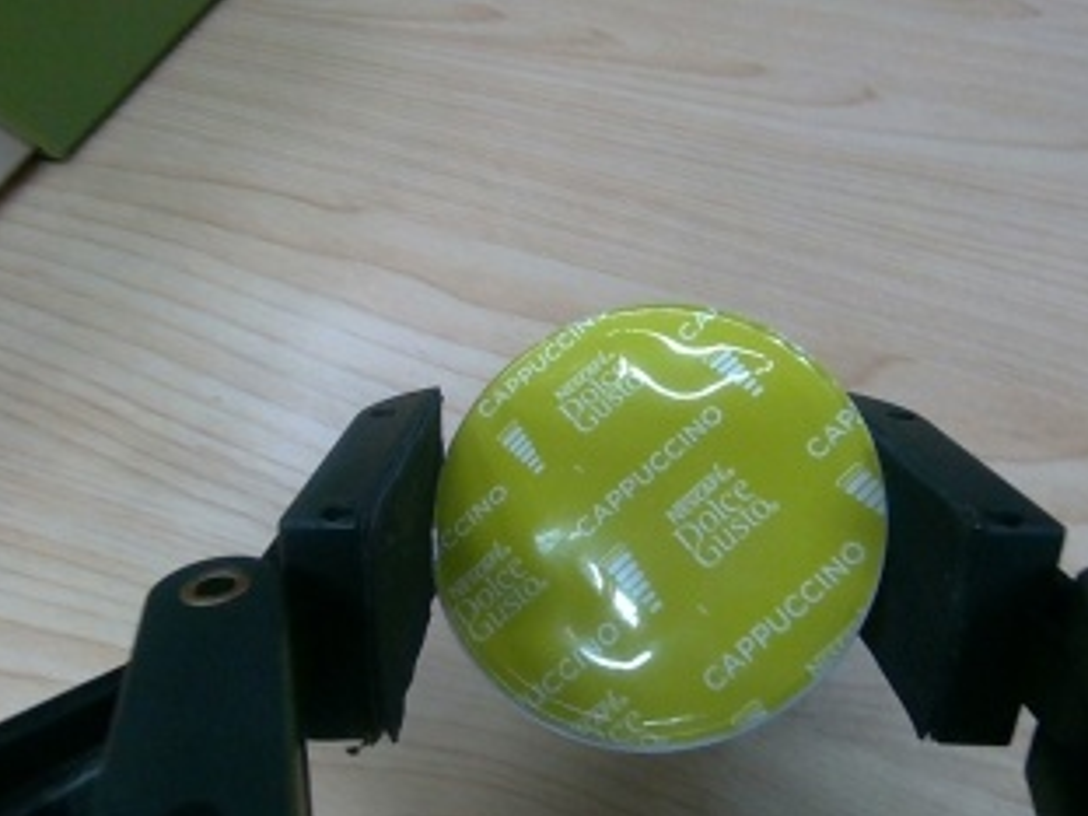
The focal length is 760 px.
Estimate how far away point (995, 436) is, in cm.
16.0
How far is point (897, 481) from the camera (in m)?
0.08
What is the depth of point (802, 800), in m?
0.12
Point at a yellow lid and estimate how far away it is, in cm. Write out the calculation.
Location: (662, 495)
Edges: (439, 530), (883, 530)
Size in the image = 883 - 439 = 444 px
True size ≈ 4.9 cm
Distance = focal length · true size / size in the image = 760 · 4.9 / 444 = 8.4 cm
